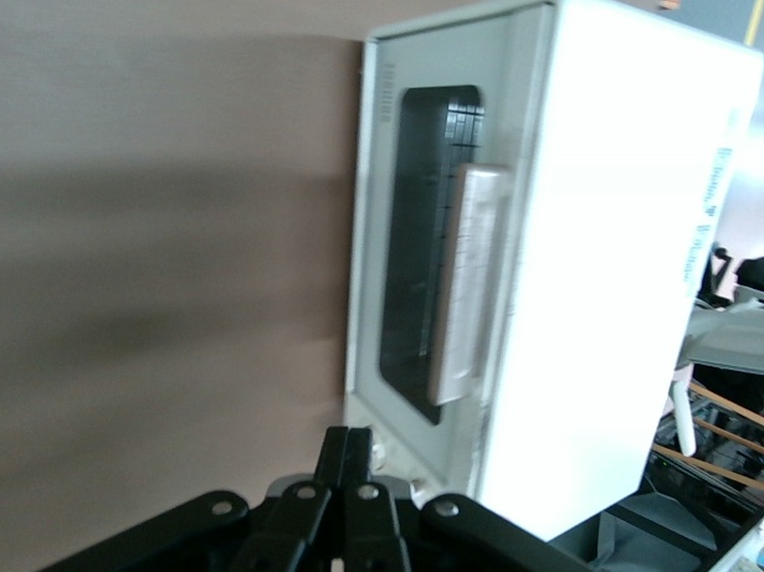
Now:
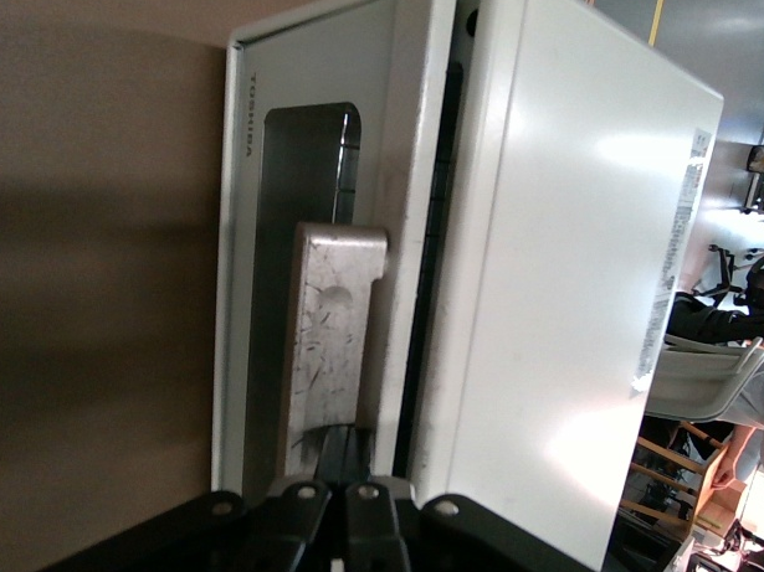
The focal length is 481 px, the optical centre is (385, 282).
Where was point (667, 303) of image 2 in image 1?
[711, 232]
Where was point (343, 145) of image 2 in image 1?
[456, 114]
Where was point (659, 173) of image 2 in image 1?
[697, 125]
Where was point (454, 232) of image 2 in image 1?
[529, 168]
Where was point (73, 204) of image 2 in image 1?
[259, 161]
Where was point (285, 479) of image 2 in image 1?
on the gripper
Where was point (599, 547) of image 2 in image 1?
[646, 431]
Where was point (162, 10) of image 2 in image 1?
[316, 17]
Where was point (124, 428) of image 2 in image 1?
[285, 325]
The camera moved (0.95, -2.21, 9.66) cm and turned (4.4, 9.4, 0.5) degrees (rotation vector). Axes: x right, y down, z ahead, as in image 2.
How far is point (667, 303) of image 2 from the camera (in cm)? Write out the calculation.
Match in image 1: (711, 232)
Lens distortion: small
Corrected for the turn = (711, 232) rotated by (-4.4, -9.4, -0.5) degrees = (605, 270)
Disparity in x = 605 - 667 = -62 px
Pixels from centre = 605 - 385 = 220 px
Depth = (focal length × move right - pixels from centre × move ahead) / disparity = (481 × 0.95 - 220 × 9.66) / (-62) = (456.95 - 2125.2) / (-62) = -1668.25 / (-62) = 26.9 cm
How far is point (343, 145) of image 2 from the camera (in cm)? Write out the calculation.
Match in image 1: (456, 114)
Lens distortion: small
Corrected for the turn = (456, 114) rotated by (-4.4, -9.4, -0.5) degrees = (375, 156)
Disparity in x = 375 - 343 = 32 px
Pixels from centre = 375 - 385 = -10 px
Depth = (focal length × move right - pixels from centre × move ahead) / disparity = (481 × 0.95 - (-10) × 9.66) / 32 = (456.95 - (-96.6)) / 32 = 553.55 / 32 = 17.3 cm
